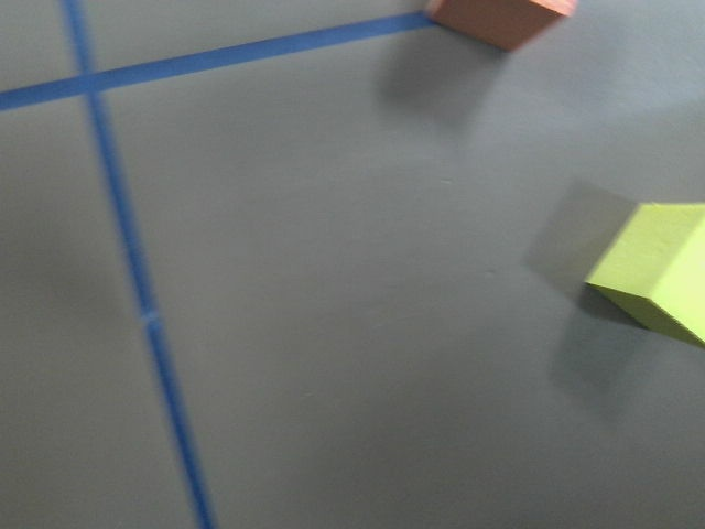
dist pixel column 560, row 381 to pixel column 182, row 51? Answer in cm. approx. 30.8cm
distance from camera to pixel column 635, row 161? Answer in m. approx. 0.329m
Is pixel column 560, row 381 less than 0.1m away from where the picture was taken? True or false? false
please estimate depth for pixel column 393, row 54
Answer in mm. approx. 303mm
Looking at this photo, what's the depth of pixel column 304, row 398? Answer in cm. approx. 31.4cm
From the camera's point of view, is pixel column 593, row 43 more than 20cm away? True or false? true
